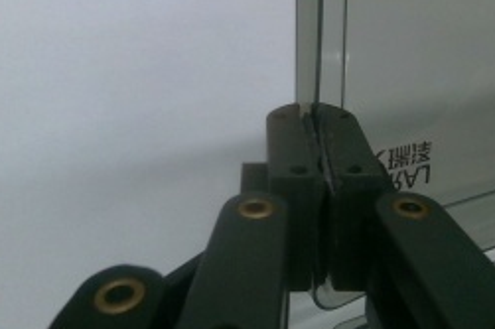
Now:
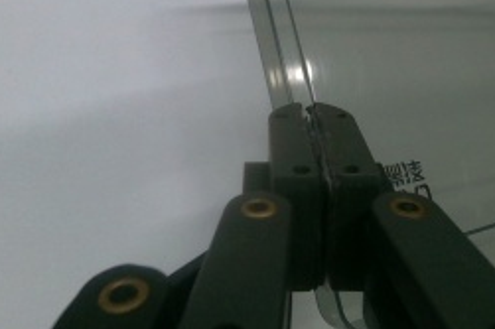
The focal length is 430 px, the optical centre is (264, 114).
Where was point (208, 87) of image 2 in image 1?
[197, 117]
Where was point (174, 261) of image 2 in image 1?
[173, 264]
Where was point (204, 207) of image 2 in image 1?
[197, 218]
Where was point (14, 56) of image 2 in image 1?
[33, 102]
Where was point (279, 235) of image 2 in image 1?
on the gripper
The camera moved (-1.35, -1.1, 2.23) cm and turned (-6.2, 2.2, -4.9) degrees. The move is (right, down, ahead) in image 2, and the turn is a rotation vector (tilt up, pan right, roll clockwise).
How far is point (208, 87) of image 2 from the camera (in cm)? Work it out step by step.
Same point in image 1: (197, 117)
Lens distortion: small
Without the rotation = (197, 117) rotated by (6.2, -2.2, 4.9) degrees = (182, 64)
Shift in x = 182 − 208 = -26 px
Pixels from centre = 182 − 264 = -82 px
Depth = (focal length × move right − pixels from centre × move ahead) ÷ shift = (430 × (-1.35) − (-82) × 2.23) ÷ (-26) = (-580.5 − (-182.86)) ÷ (-26) = -397.64 ÷ (-26) = 15.3 cm
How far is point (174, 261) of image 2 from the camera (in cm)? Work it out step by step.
Same point in image 1: (173, 264)
Lens distortion: small
Without the rotation = (173, 264) rotated by (6.2, -2.2, 4.9) degrees = (148, 206)
Shift in y = 206 − 261 = -55 px
Pixels from centre = 206 − 114 = 92 px
Depth = (focal length × move down − pixels from centre × move ahead) ÷ shift = (430 × (-1.1) − 92 × 2.23) ÷ (-55) = (-473 − 205.16) ÷ (-55) = -678.16 ÷ (-55) = 12.3 cm
